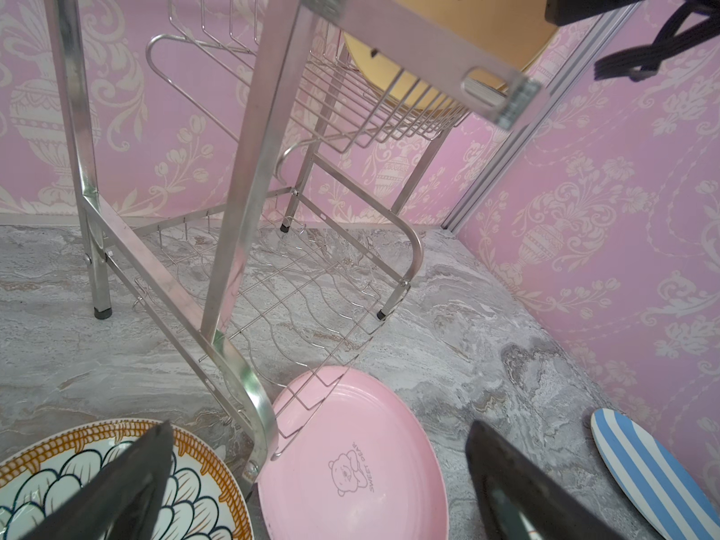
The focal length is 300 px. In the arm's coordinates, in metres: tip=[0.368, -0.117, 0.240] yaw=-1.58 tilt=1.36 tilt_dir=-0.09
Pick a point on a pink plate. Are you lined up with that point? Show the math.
Pink plate: at (354, 482)
Where the gripper would land if it went straight down: below the image
Error right in the image ≈ 0.132 m
Error up in the image ≈ 0.066 m
Image right, in the arm's axes = (cos(yaw), sin(yaw)) = (cos(-1.58), sin(-1.58)) = (-0.009, -1.000)
Image up, in the arm's axes = (-sin(yaw), cos(yaw)) = (1.000, -0.009)
Move = error right × image right + error up × image up = 0.132 × (-0.009, -1.000) + 0.066 × (1.000, -0.009) = (0.065, -0.133) m
New position = tip + move = (0.368, -0.117) + (0.065, -0.133) = (0.433, -0.250) m
Distance to move = √(0.065² + (-0.133)²) = 0.148 m
Lined up (within 0.02 m)? 0.148 ≥ 0.02, so no
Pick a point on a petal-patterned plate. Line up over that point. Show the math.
Petal-patterned plate: at (9, 499)
Where the gripper would land if it went straight down: below the image
Error right in the image ≈ -0.139 m
Error up in the image ≈ 0.025 m
Image right, in the arm's axes = (cos(yaw), sin(yaw)) = (cos(-1.58), sin(-1.58)) = (-0.009, -1.000)
Image up, in the arm's axes = (-sin(yaw), cos(yaw)) = (1.000, -0.009)
Move = error right × image right + error up × image up = -0.139 × (-0.009, -1.000) + 0.025 × (1.000, -0.009) = (0.026, 0.139) m
New position = tip + move = (0.368, -0.117) + (0.026, 0.139) = (0.394, 0.022) m
Distance to move = √(0.026² + 0.139²) = 0.141 m
Lined up to begin with (within 0.02 m)? 0.141 ≥ 0.02, so no
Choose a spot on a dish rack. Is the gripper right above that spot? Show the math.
Dish rack: at (318, 293)
Where the gripper would land if it went straight down: below the image
Error right in the image ≈ 0.092 m
Error up in the image ≈ 0.308 m
Image right, in the arm's axes = (cos(yaw), sin(yaw)) = (cos(-1.58), sin(-1.58)) = (-0.009, -1.000)
Image up, in the arm's axes = (-sin(yaw), cos(yaw)) = (1.000, -0.009)
Move = error right × image right + error up × image up = 0.092 × (-0.009, -1.000) + 0.308 × (1.000, -0.009) = (0.307, -0.095) m
New position = tip + move = (0.368, -0.117) + (0.307, -0.095) = (0.675, -0.212) m
Distance to move = √(0.307² + (-0.095)²) = 0.321 m
Lined up (within 0.02 m)? 0.321 ≥ 0.02, so no
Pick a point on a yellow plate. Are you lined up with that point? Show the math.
Yellow plate: at (507, 27)
Where the gripper would land if it went straight down: below the image
Error right in the image ≈ 0.116 m
Error up in the image ≈ 0.266 m
Image right, in the arm's axes = (cos(yaw), sin(yaw)) = (cos(-1.58), sin(-1.58)) = (-0.009, -1.000)
Image up, in the arm's axes = (-sin(yaw), cos(yaw)) = (1.000, -0.009)
Move = error right × image right + error up × image up = 0.116 × (-0.009, -1.000) + 0.266 × (1.000, -0.009) = (0.265, -0.118) m
New position = tip + move = (0.368, -0.117) + (0.265, -0.118) = (0.633, -0.235) m
Distance to move = √(0.265² + (-0.118)²) = 0.290 m
Lined up (within 0.02 m)? 0.290 ≥ 0.02, so no
